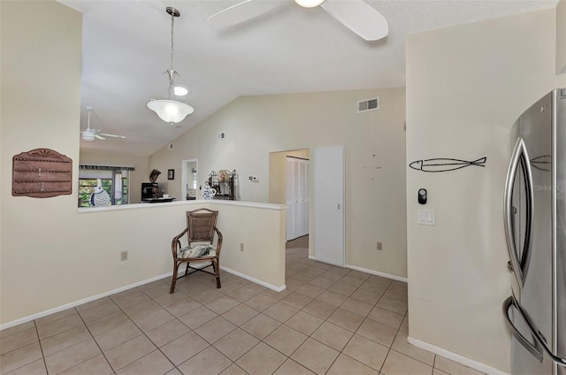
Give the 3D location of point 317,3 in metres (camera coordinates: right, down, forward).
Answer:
(0.20, -1.07, 1.32)

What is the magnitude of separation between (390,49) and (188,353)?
3.35m

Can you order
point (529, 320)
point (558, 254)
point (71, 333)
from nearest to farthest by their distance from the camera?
1. point (558, 254)
2. point (529, 320)
3. point (71, 333)

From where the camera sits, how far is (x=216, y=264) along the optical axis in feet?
9.66

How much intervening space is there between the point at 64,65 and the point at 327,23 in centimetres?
268

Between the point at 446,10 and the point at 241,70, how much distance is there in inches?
104

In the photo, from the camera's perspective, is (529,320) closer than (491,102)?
Yes

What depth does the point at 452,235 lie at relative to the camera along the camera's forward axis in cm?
179

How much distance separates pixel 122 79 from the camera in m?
3.89

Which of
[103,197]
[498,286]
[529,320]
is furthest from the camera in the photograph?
[103,197]

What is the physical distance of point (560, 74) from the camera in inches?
58.1

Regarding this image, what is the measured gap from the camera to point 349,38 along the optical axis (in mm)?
2234

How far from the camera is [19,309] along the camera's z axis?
212cm

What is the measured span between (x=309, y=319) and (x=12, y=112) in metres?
3.38

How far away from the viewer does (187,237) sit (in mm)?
3484

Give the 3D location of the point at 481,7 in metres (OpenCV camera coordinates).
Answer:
(1.39, -1.26, 1.60)

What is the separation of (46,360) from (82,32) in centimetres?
339

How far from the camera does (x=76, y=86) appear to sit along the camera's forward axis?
7.95ft

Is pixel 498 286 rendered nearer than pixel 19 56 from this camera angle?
Yes

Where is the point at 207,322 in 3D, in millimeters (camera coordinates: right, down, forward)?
(-732, 1306, 2207)

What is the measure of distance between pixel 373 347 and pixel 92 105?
616 centimetres

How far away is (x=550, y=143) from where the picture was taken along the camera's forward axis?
3.53 ft

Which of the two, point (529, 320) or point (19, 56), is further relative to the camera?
point (19, 56)
